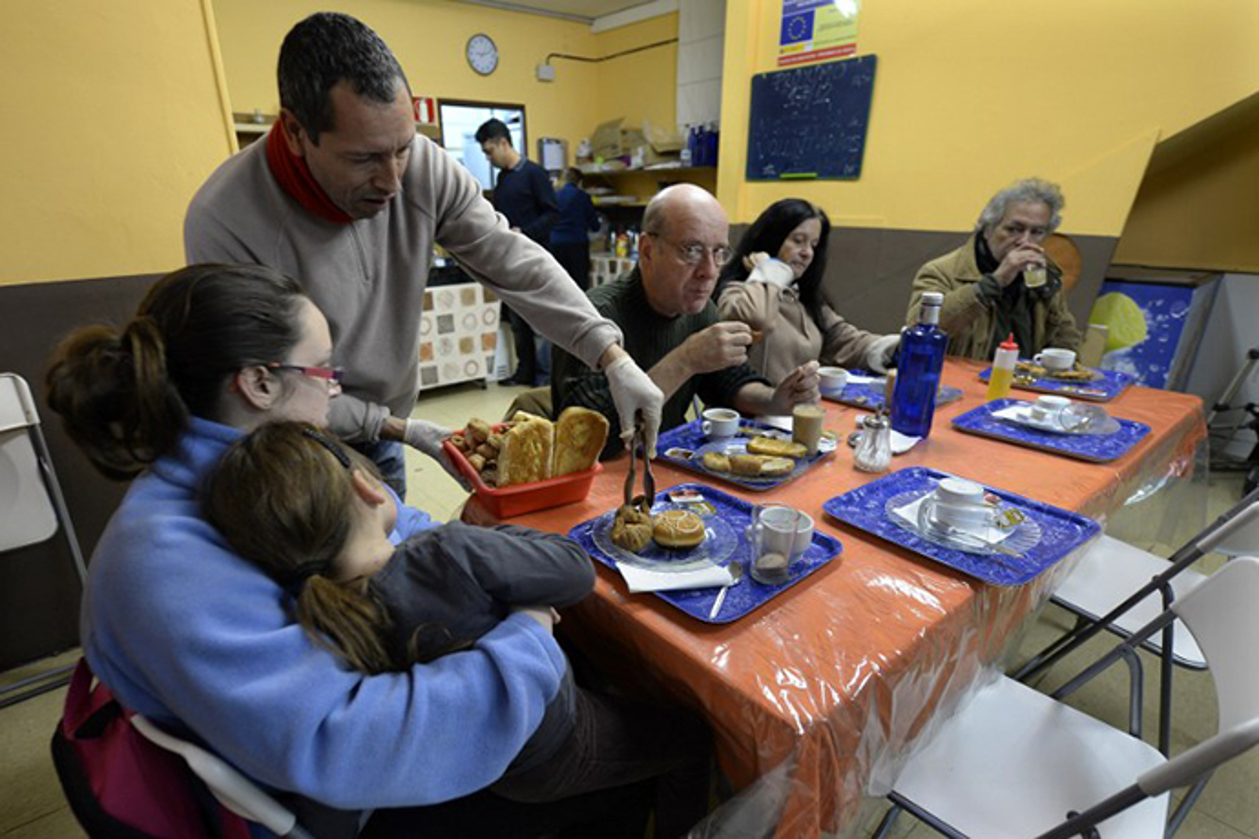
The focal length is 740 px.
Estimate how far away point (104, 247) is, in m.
1.662
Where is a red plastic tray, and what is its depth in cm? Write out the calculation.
Position in the image: (524, 491)
Endpoints: (451, 462), (586, 495)
Apparent size = √((586 − 451)² + (495 − 462)²) = 139 px
Physical size ≈ 20.9 cm
Distance from the camera = focal length × physical size / apparent size = 740 × 20.9 / 139 = 111.3 cm
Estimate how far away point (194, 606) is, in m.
0.682
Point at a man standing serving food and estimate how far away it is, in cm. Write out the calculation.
Position in the image: (382, 236)
Endpoints: (280, 53), (652, 436)
Apparent size = √((652 − 280)² + (436 − 53)²) = 534 px
Physical size ≈ 86.7 cm
Distance from the camera = focal length × physical size / apparent size = 740 × 86.7 / 534 = 120.1 cm
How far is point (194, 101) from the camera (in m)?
1.720
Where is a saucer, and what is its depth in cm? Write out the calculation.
Position in the image: (962, 529)
Endpoints: (885, 511), (1037, 544)
Apparent size = √((1037 − 885)² + (544 − 511)²) = 156 px
Physical size ≈ 21.8 cm
Distance from the camera = focal length × physical size / apparent size = 740 × 21.8 / 156 = 103.4 cm
